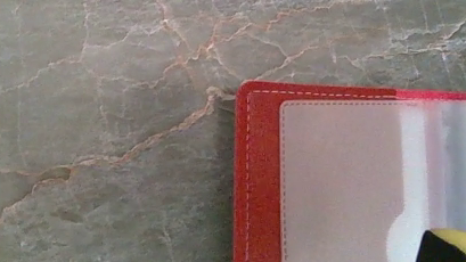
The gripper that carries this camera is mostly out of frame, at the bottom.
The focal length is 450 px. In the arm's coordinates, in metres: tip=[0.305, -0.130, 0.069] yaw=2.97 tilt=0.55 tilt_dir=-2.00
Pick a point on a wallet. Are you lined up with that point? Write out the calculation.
Wallet: pixel (346, 171)
Where the gripper would land: (177, 203)
Error right in the picture ≈ 0.058 m
Error up in the picture ≈ 0.009 m
Picture right, in the arm's axes = (cos(yaw), sin(yaw)) = (cos(2.97), sin(2.97)) = (-0.985, 0.171)
Picture up, in the arm's axes = (-sin(yaw), cos(yaw)) = (-0.171, -0.985)
Move = error right × picture right + error up × picture up = 0.058 × (-0.985, 0.171) + 0.009 × (-0.171, -0.985) = (-0.059, 0.001) m
Target = tip + move = (0.305, -0.130) + (-0.059, 0.001) = (0.246, -0.129) m
Length of the move = √((-0.059)² + 0.001²) = 0.059 m
Lined up (within 0.02 m)? 0.059 ≥ 0.02, so no
